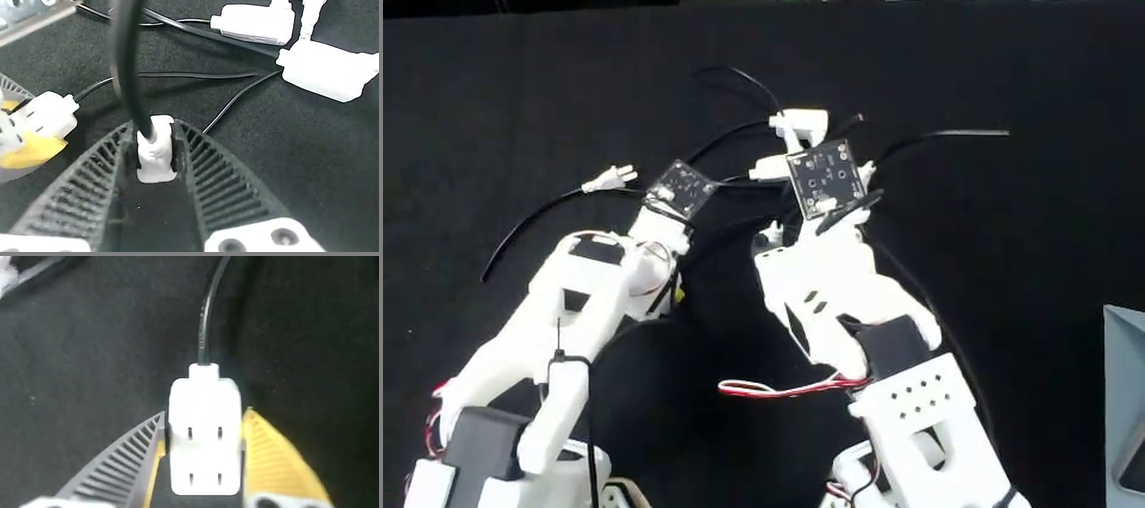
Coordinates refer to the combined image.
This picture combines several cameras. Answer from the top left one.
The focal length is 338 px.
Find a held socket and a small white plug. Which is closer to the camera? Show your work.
Held socket: at (37, 118), depth ≈ 21.3 cm
Small white plug: at (154, 153), depth ≈ 12.3 cm
Depths: 12.3 < 21.3
Closer to the camera: small white plug
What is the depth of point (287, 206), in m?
0.211
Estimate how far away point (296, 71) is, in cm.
22.7
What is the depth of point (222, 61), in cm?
24.8
